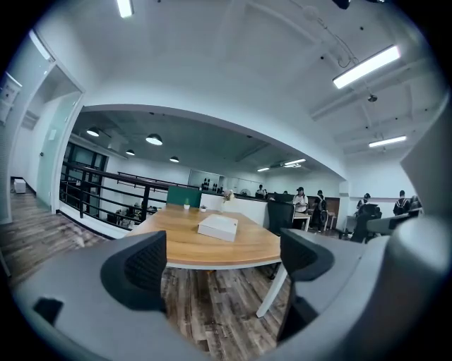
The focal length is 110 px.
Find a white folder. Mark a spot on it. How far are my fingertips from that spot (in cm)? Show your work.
Where the fingertips would meet: pixel (232, 228), depth ~ 11.0 cm
White folder: pixel (219, 225), depth ~ 67.4 cm
Ahead = object depth - fingertip depth = 67.4 - 11.0 = 56.4 cm
Right of the fingertips ~ -4.8 cm
Down from the fingertips ~ 25.4 cm
Distance = sqrt(ahead**2 + right**2 + down**2) = sqrt(56.4**2 + (-4.8)**2 + 25.4**2) = 62.0 cm
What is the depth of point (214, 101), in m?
1.539
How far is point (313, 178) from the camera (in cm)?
437.4
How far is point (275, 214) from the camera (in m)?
1.563
